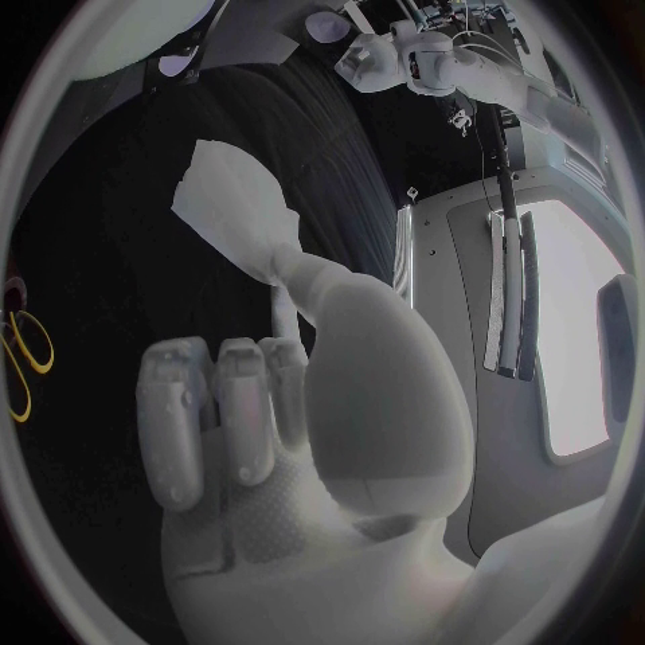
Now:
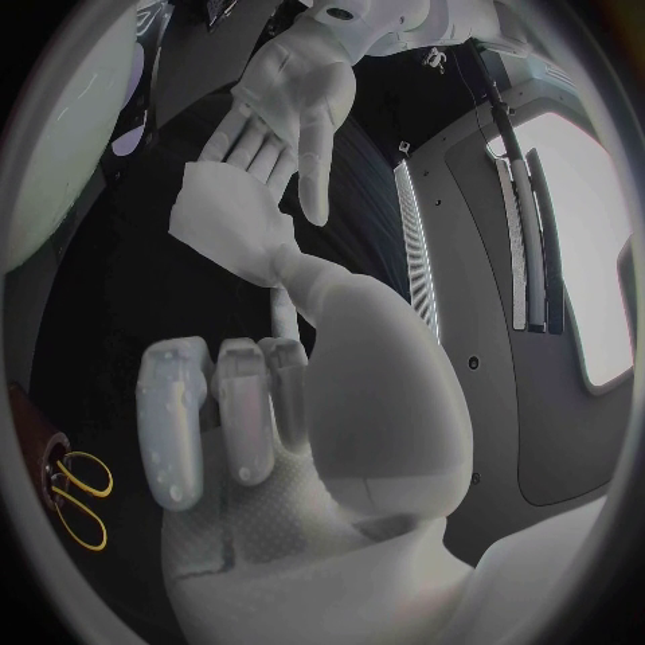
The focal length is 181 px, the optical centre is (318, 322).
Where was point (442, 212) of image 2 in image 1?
[434, 263]
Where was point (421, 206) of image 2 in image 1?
[415, 252]
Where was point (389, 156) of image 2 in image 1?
[396, 196]
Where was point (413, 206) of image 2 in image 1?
[408, 249]
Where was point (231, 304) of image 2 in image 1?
[217, 267]
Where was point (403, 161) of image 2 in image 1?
[408, 206]
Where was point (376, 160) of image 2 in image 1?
[384, 195]
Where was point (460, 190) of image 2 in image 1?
[455, 247]
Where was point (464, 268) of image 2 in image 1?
[444, 318]
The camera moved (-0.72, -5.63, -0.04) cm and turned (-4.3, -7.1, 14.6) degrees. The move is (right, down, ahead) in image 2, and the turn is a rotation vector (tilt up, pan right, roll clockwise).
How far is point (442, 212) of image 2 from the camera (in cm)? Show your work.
Match in image 1: (434, 263)
Lens distortion: too large to triangulate
Depth ≈ 144.6 cm
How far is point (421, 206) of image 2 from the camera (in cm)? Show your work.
Match in image 1: (415, 252)
Lens distortion: too large to triangulate
Depth ≈ 170.4 cm
